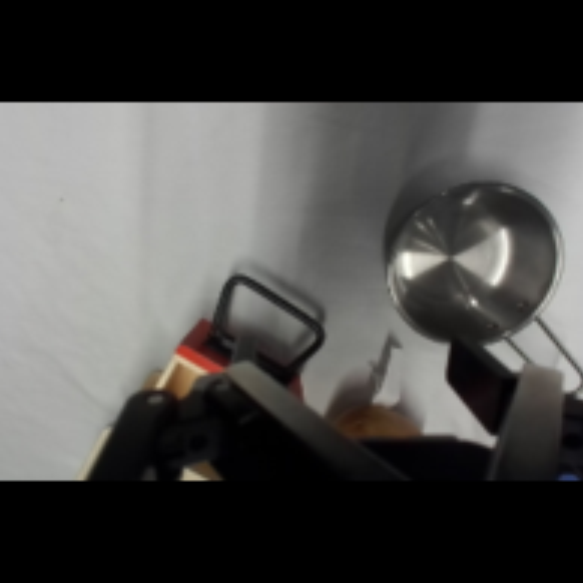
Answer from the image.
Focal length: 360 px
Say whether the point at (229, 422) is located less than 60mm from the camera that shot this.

no

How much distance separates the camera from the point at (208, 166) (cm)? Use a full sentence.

The point at (208, 166) appears at a camera distance of 33.0cm.

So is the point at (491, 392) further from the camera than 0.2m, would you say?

no

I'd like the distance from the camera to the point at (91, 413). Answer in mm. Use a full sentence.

The camera sees the point at (91, 413) at a depth of 399mm.

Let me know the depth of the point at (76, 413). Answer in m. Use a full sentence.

In this image, the depth of the point at (76, 413) is roughly 0.399m.

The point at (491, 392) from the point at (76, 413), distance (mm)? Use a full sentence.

The Euclidean distance from the point at (491, 392) to the point at (76, 413) measures 427mm.

